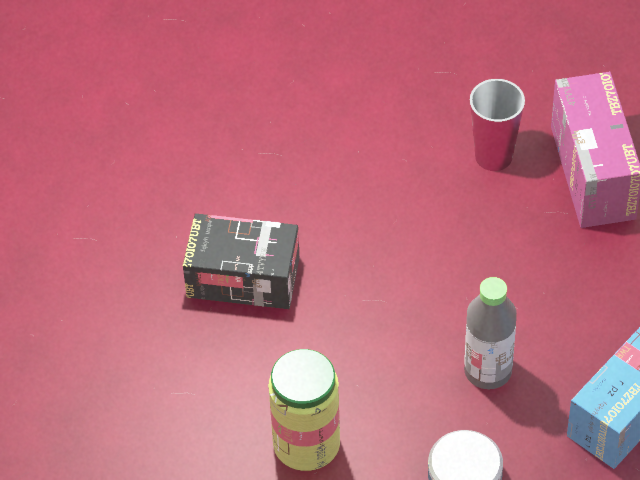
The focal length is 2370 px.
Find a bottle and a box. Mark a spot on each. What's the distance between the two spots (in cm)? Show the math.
Bottle: pixel (490, 336), depth ≈ 268.8 cm
Box: pixel (596, 149), depth ≈ 286.3 cm
Gap across the image ≈ 26.0 cm
Depth gap = 286.3 − 268.8 = 17.5 cm
Straight-line distance = √(gap across the image² + depth gap²) = √(26.0² + 17.5²) = 31.3 cm
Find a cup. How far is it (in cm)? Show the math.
Location: (496, 122)
Edge pixels: (472, 125), (519, 125)
Span in pixels = 519 − 472 = 47 px
Physical span ≈ 5.7 cm
Distance = focal length × physical span ÷ span in pixels = 2370 × 5.7 ÷ 47 = 287.4 cm
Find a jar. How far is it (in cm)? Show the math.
Location: (304, 409)
Edge pixels: (270, 410), (338, 408)
Span in pixels = √((338 − 270)² + (410 − 408)²) = 68 px
Physical span ≈ 7.6 cm
Distance = focal length × physical span ÷ span in pixels = 2370 × 7.6 ÷ 68 = 264.9 cm
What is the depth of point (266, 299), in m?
2.841
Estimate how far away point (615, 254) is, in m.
2.888
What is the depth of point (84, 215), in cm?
294.1
